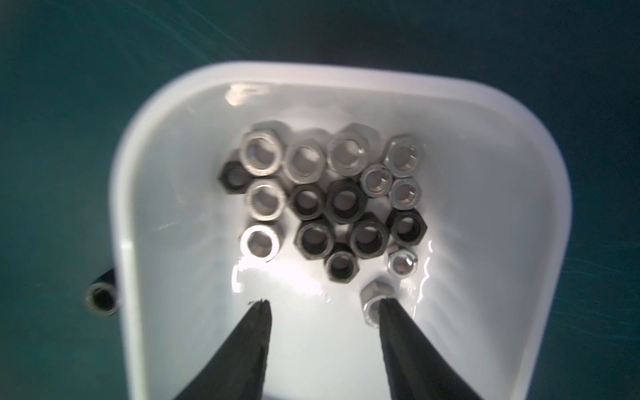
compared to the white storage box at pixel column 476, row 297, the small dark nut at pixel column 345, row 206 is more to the left in this shot.
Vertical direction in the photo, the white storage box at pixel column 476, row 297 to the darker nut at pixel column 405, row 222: up.
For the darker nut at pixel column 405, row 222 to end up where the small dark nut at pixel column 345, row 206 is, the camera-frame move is 1.5 inches to the left, 0.4 inches up and 0.1 inches back.
